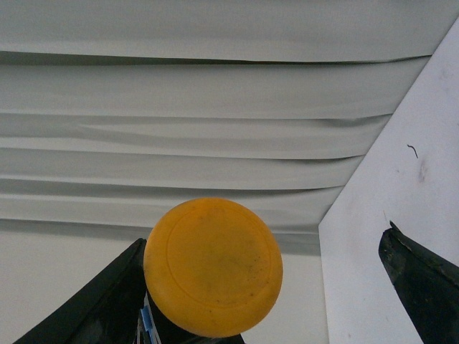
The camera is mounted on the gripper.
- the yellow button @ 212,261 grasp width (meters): 0.037
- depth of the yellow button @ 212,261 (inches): 2.8
